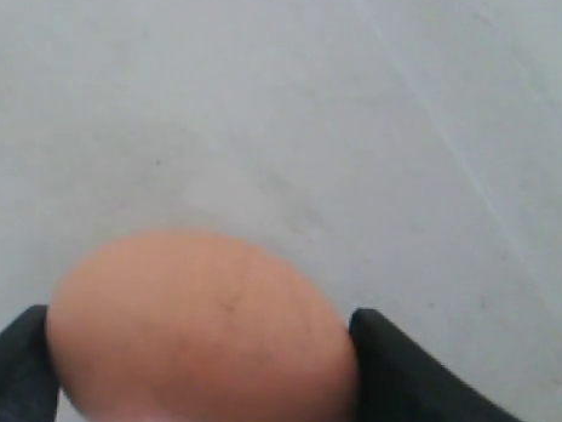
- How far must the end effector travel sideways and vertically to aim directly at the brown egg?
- Go 0.1 centimetres left and 1.6 centimetres up.
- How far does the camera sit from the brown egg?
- Its depth is about 9.4 centimetres.
